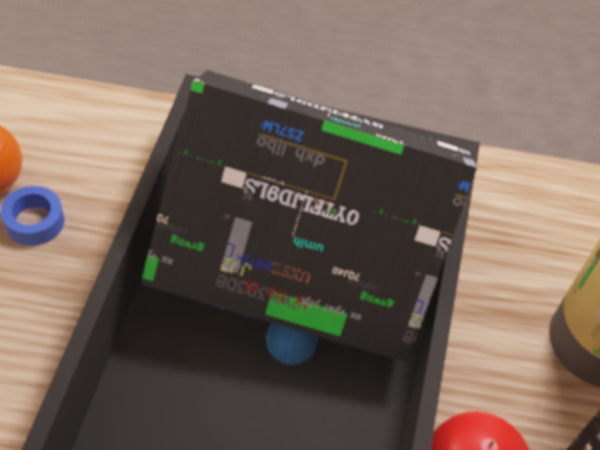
- estimated depth of the spot at (355, 422): 27.5 inches
- Euclidean the spot at (380, 243)–the ball near (290, 344): 4.2 inches
- camera range to the ball near (290, 344): 27.3 inches
- dist the spot at (365, 205) to the spot at (224, 350): 6.8 inches
- the spot at (483, 383) depth (from camera): 28.7 inches
